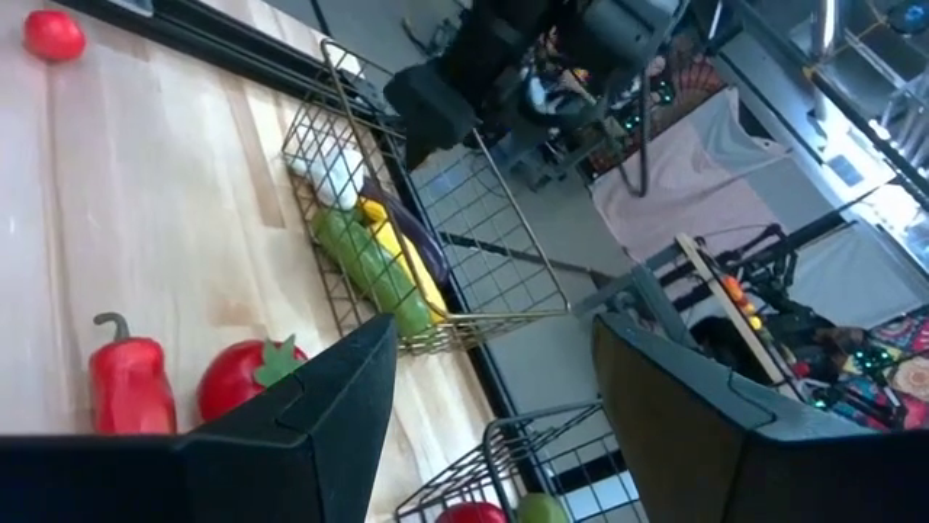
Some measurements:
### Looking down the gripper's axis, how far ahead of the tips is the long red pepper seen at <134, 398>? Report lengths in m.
0.099 m

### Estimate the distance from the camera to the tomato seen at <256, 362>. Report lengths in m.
0.264 m

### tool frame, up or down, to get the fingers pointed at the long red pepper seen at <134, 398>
Down

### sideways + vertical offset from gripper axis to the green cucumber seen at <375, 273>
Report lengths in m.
0.088 m left, then 0.107 m down

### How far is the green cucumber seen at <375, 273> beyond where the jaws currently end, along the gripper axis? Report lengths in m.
0.296 m

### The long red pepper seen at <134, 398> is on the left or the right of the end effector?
Left

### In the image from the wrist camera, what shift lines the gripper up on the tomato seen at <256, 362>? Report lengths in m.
0.125 m left, then 0.092 m down

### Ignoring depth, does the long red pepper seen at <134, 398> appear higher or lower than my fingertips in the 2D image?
Lower

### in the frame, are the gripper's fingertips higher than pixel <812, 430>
Yes

